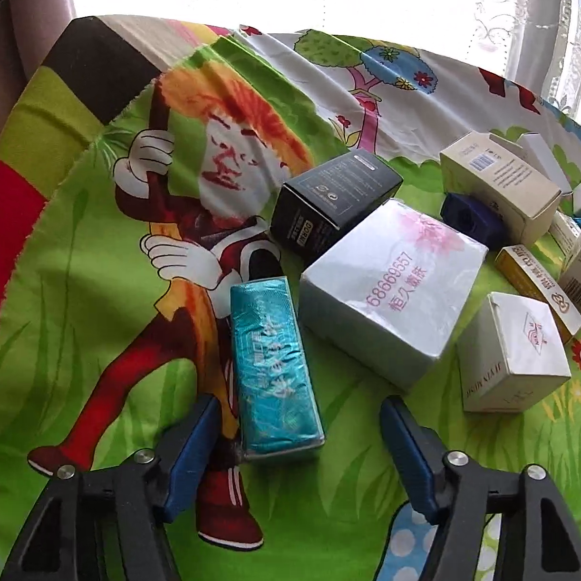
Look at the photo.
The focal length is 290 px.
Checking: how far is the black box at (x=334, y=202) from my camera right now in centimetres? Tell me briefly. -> About 14.1 centimeters.
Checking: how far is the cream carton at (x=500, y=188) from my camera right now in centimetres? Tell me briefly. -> About 16.0 centimeters.
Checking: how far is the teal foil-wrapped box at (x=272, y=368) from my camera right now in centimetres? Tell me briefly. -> About 10.4 centimeters.
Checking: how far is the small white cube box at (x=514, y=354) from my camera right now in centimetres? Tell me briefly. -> About 9.1 centimeters.
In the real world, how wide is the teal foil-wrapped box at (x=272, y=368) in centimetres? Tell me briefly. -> roughly 2.6 centimeters
